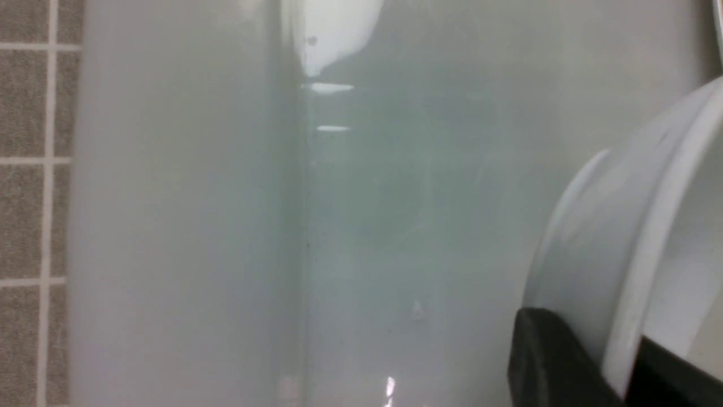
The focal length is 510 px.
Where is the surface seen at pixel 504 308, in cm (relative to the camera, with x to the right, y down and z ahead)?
(5.7, 4.2, 22.3)

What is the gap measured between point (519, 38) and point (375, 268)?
127 mm

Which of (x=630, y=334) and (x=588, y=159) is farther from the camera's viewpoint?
(x=588, y=159)

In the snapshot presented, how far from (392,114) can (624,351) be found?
0.516 ft

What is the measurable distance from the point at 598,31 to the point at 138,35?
209 mm

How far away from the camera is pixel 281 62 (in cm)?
22.2

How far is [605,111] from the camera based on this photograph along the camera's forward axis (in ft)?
0.797

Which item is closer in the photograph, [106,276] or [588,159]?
[106,276]

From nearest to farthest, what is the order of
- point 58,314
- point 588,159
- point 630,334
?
point 630,334, point 58,314, point 588,159

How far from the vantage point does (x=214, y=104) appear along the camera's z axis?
21.6cm

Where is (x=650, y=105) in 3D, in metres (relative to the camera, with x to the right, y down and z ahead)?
(0.134, -0.051, 0.247)

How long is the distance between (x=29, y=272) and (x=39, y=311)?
0.050ft

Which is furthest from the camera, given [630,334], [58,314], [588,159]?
[588,159]

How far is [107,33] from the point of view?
212 mm

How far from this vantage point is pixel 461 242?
0.224 meters

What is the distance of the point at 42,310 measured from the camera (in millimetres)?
194

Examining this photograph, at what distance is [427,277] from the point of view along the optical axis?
0.220m

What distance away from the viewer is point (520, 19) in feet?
0.795

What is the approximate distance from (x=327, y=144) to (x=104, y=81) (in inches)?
3.69

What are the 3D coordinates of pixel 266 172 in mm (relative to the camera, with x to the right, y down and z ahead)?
(-44, -17, 215)

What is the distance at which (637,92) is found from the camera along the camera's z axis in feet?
0.810

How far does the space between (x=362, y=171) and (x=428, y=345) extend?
0.079m

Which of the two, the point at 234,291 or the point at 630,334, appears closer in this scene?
the point at 630,334
